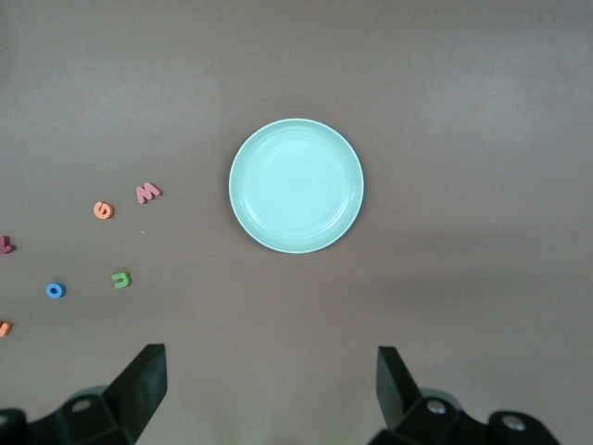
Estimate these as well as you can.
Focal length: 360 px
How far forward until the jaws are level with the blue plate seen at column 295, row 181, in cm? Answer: approximately 39.6 centimetres
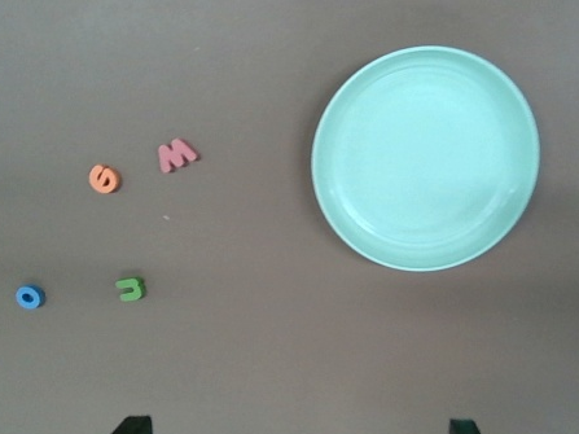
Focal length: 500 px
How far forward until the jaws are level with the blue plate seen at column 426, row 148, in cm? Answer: approximately 30.9 centimetres
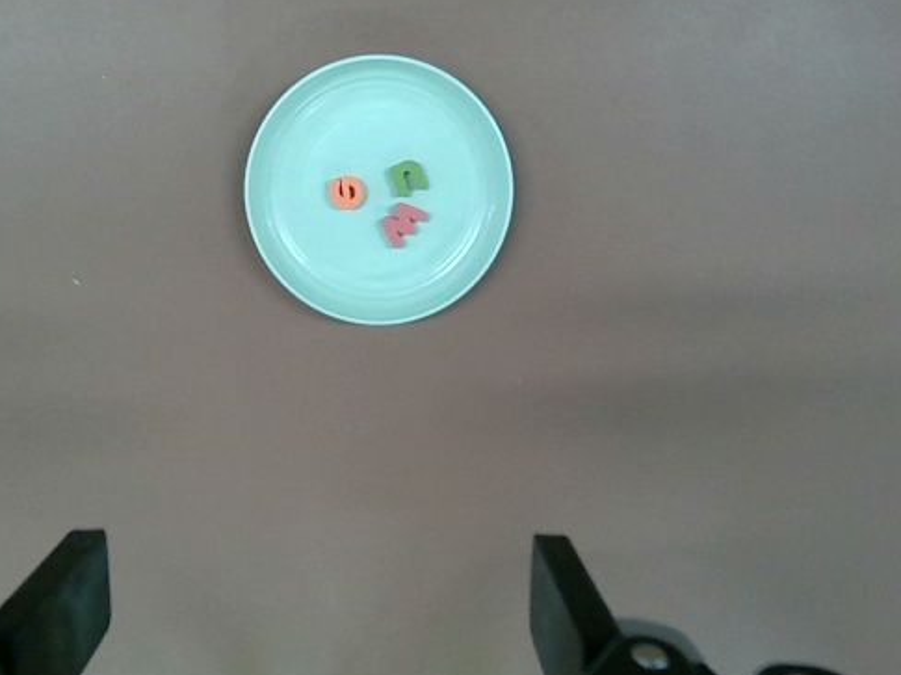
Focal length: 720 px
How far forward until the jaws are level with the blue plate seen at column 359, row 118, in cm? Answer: approximately 39.6 centimetres
